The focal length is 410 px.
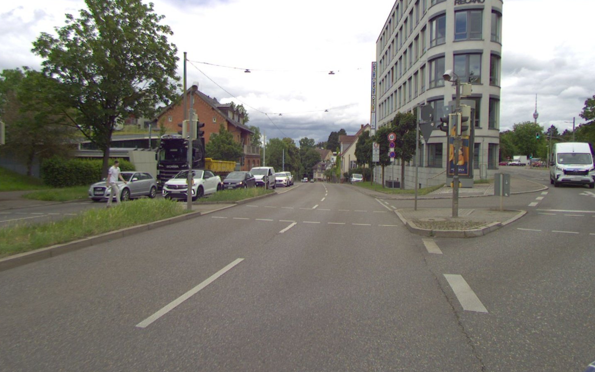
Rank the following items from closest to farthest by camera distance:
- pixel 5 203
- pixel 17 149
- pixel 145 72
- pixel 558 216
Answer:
pixel 558 216 → pixel 5 203 → pixel 145 72 → pixel 17 149

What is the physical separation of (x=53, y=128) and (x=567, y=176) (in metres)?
32.8

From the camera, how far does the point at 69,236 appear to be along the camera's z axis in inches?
292

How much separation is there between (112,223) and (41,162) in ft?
71.0

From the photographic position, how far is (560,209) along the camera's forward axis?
46.1ft

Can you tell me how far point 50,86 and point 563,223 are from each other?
21805 mm

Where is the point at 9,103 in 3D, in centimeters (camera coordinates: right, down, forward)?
(-1931, -532, 2612)

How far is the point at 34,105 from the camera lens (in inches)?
1020

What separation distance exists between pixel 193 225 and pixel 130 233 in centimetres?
182

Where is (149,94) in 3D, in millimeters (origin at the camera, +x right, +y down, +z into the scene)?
(-8532, -5045, 22909)

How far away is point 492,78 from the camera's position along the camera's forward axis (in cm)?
3311

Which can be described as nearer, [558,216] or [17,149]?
[558,216]

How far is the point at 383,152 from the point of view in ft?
144

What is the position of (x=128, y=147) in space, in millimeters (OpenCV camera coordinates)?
(-15531, -3400, 36608)

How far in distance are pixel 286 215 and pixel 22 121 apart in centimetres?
1656

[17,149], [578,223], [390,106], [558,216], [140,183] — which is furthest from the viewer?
[390,106]

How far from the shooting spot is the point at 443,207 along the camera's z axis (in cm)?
1533

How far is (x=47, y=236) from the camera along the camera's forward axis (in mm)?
7134

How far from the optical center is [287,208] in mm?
15060

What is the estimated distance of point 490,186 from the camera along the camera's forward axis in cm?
2363

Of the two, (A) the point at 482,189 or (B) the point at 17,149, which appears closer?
(A) the point at 482,189

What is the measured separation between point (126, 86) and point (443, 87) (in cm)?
2516

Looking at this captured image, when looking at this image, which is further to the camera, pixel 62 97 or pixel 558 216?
pixel 62 97
